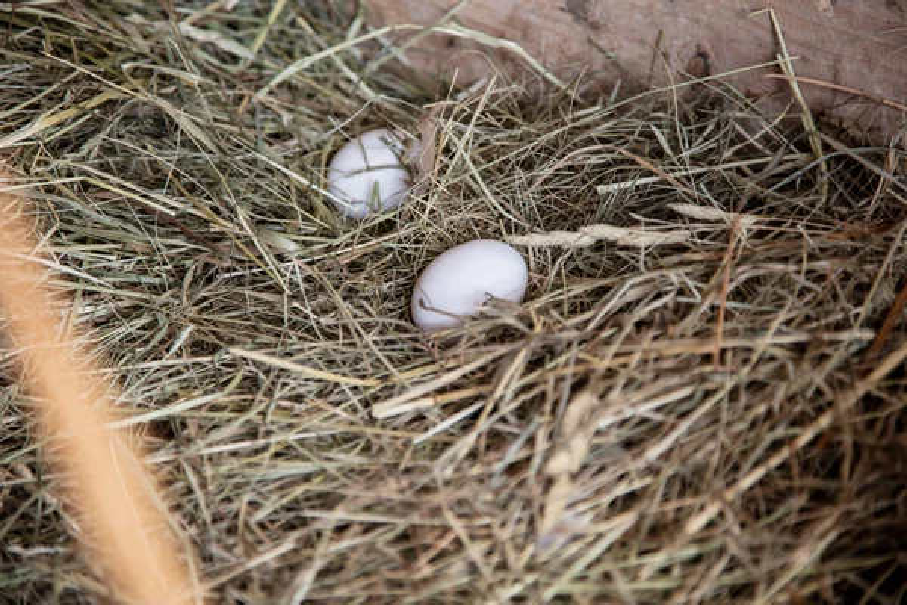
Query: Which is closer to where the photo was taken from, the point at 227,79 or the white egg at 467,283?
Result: The white egg at 467,283.
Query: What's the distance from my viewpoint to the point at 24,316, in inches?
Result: 24.4 in.
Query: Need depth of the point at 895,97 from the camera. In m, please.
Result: 0.623 m.
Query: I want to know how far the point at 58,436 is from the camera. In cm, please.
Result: 56.9 cm.
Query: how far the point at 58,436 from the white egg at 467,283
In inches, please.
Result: 7.4 in.
